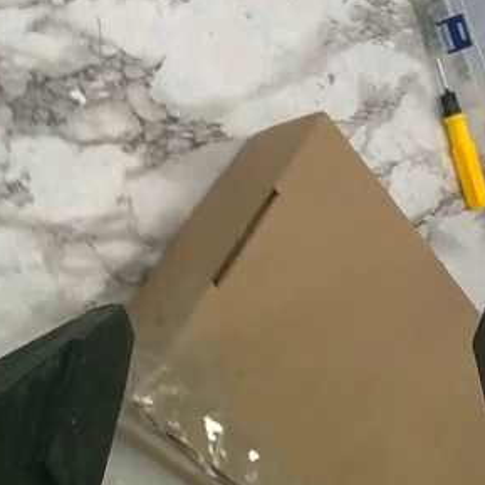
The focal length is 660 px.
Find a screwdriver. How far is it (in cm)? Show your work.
Pixel: (464, 148)
Opposite edges: (435, 57), (481, 208)
Size in pixels = √((481 - 435)² + (208 - 57)²) = 158 px
Physical size ≈ 12.9 cm
Distance = focal length × physical size / size in pixels = 660 × 12.9 / 158 = 53.9 cm
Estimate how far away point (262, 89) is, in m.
0.408
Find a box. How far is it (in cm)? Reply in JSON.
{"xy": [306, 383], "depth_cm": 31.8}
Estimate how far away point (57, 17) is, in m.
0.318
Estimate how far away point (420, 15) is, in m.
0.535
